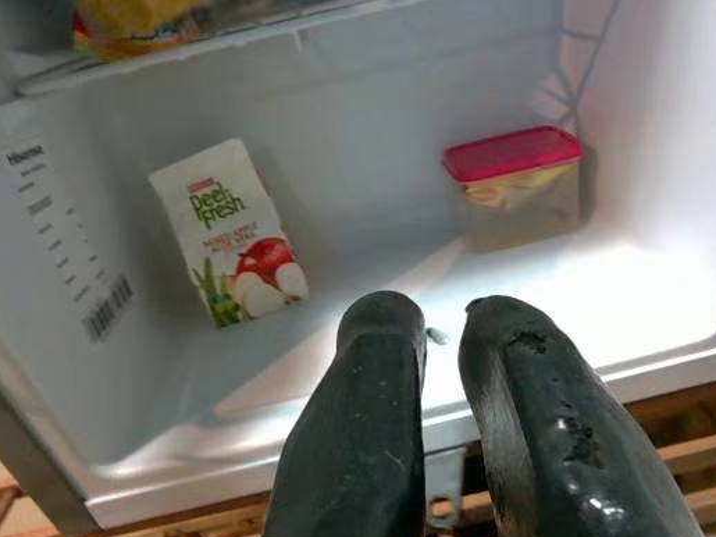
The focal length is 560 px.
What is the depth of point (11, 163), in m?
0.306
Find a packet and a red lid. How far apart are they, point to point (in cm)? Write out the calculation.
Packet: pixel (246, 271), depth ≈ 40.8 cm
Red lid: pixel (542, 146), depth ≈ 43.4 cm
Offset in the image plane ≈ 24.2 cm
Depth offset = 43.4 − 40.8 = 2.6 cm
Distance = √(offset in the image plane² + depth offset²) = √(24.2² + 2.6²) = 24.3 cm
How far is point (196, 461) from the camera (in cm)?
31.9
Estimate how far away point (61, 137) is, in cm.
35.4
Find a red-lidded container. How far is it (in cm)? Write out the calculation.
Location: (517, 178)
Opposite edges: (460, 201), (578, 174)
Size in pixels = √((578 − 460)² + (201 − 174)²) = 121 px
Actual size ≈ 9.2 cm
Depth = focal length × actual size / size in pixels = 560 × 9.2 / 121 = 42.6 cm
